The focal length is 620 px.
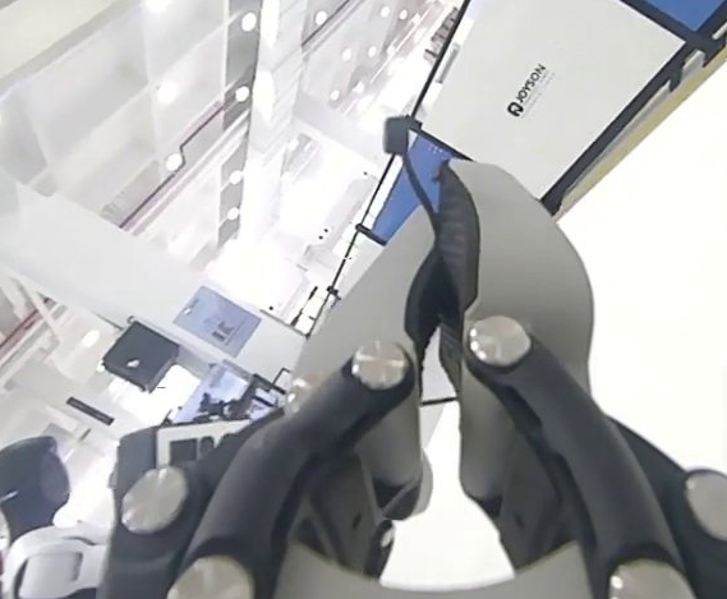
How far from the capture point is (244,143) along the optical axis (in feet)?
25.76

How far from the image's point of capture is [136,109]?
6.67m

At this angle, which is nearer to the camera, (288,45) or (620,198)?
(620,198)

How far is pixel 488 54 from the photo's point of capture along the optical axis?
2.43 meters

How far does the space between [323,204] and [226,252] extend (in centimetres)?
142.0

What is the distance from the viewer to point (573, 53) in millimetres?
2244

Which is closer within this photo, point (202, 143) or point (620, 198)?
point (620, 198)

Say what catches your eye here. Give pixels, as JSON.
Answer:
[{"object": "thin black zip tie", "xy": [417, 171]}]

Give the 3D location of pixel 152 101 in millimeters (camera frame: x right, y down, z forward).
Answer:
(-2338, -2349, 6777)

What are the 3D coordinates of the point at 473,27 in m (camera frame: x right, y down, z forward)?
(0.509, -1.221, 2.363)

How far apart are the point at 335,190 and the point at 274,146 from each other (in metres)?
1.04

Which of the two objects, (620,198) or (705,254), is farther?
(620,198)

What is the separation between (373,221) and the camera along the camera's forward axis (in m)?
3.51

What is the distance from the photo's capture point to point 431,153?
3.02 metres

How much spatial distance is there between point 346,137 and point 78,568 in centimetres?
683.8

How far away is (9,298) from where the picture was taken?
278.19 inches

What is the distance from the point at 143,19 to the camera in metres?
5.96

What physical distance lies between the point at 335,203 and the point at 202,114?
2.04 m
